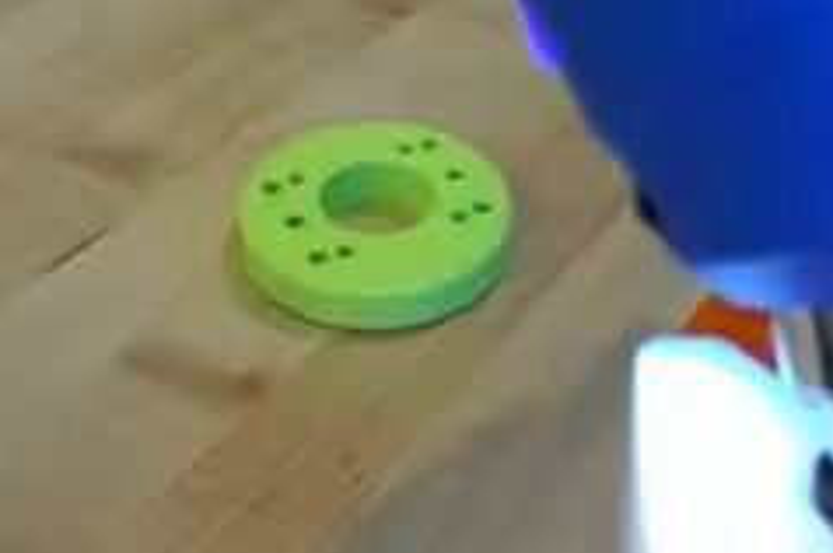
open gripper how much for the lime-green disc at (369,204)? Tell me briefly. Around 0.086 meters, I'd say.
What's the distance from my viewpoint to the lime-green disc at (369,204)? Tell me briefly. Depth: 0.434 meters.
